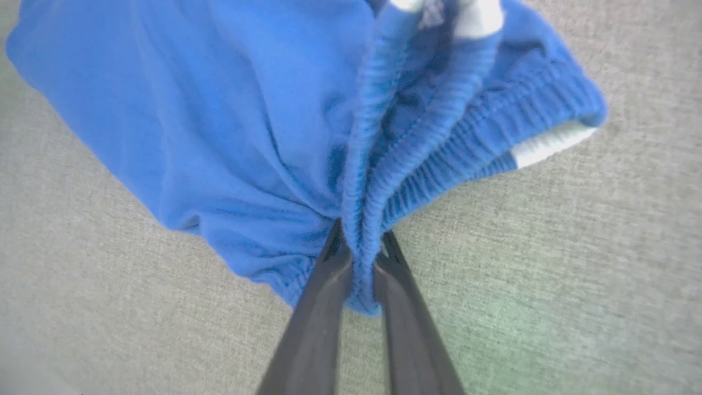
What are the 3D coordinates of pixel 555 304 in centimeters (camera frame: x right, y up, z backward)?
(6.7, -3.5, -8.7)

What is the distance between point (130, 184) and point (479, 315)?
0.541 ft

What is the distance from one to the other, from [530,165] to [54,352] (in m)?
0.27

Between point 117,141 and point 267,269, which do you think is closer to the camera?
point 267,269

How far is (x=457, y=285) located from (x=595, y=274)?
0.04 m

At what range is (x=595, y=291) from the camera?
84 millimetres

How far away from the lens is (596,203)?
0.09 m

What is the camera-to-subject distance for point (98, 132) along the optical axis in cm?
14.1

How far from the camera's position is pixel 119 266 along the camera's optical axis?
13.3 cm

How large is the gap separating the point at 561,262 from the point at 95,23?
0.802ft

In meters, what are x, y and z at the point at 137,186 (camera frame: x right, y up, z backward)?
(-0.104, 0.005, -0.129)

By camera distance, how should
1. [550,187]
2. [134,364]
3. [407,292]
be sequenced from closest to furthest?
[407,292], [550,187], [134,364]

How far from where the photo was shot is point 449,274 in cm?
9.5

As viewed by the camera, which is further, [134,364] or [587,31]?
[134,364]

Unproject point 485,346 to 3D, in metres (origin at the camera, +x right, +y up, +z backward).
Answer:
(0.045, -0.051, -0.092)

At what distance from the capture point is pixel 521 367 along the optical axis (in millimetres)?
88

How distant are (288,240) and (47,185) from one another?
0.16m

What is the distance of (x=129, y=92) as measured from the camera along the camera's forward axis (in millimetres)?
136

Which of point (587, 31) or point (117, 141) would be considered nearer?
point (587, 31)

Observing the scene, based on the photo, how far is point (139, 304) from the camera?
0.426 feet

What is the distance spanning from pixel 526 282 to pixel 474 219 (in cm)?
2.6

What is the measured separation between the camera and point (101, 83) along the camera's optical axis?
141 mm

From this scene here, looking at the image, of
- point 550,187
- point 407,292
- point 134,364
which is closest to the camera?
point 407,292
